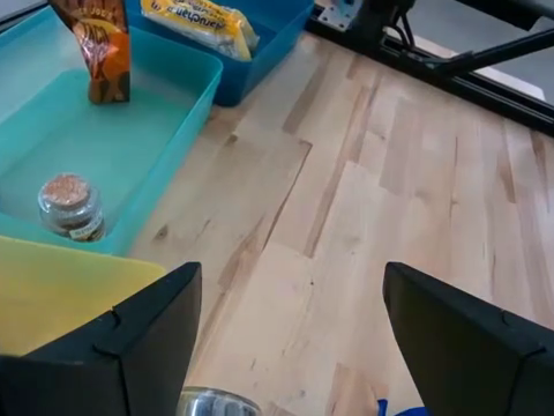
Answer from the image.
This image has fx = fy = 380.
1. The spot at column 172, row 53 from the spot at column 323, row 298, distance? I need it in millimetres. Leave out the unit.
293
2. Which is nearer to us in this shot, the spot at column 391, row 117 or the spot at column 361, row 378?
spot at column 361, row 378
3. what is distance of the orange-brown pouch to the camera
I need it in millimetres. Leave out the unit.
352
